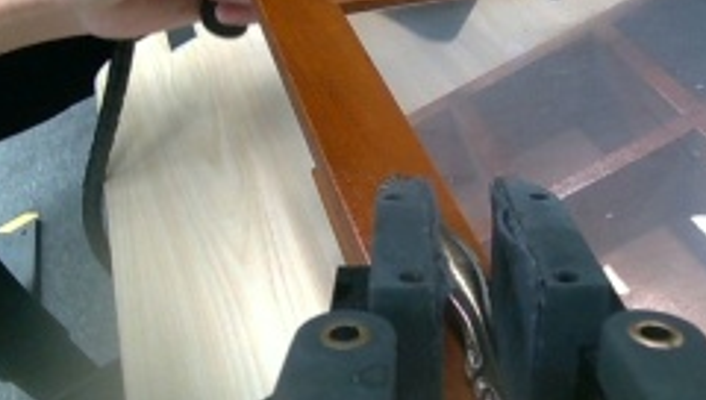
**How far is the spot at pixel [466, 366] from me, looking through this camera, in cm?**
~9.3 cm

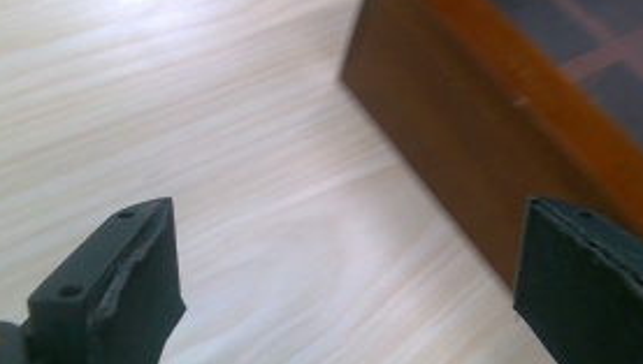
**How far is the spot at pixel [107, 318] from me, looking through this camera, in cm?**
~6.5 cm

